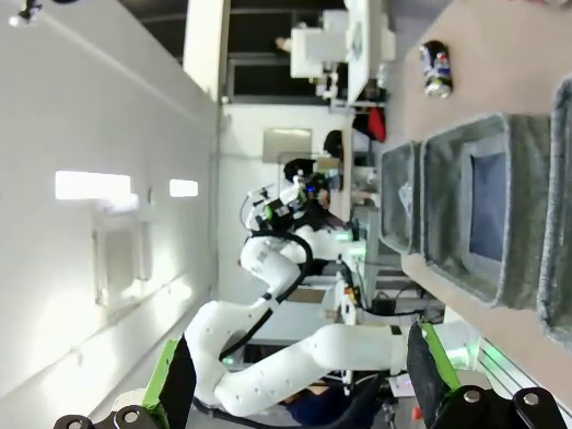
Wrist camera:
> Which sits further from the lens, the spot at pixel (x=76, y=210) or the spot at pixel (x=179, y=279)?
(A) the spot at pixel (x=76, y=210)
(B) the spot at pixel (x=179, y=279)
B
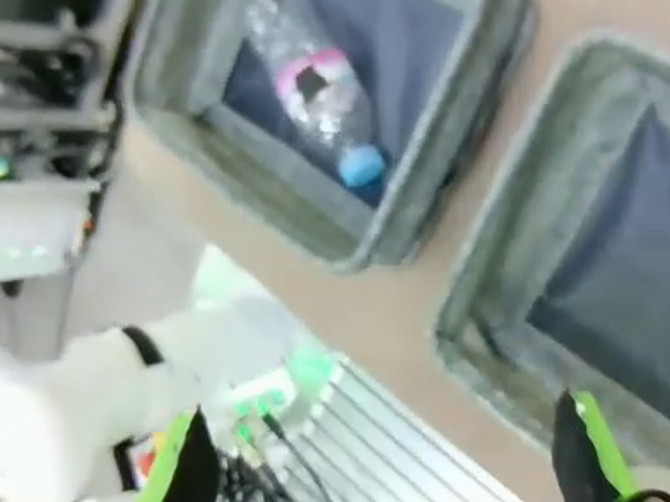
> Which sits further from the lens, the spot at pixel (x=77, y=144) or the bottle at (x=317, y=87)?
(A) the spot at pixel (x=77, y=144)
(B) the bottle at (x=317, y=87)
A
